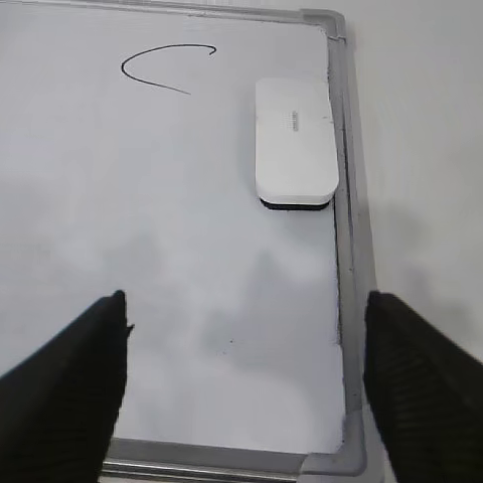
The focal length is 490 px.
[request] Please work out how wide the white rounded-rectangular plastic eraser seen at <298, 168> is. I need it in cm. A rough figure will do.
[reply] Approx. 6 cm
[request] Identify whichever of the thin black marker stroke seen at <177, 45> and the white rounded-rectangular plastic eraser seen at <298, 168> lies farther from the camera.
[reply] The thin black marker stroke
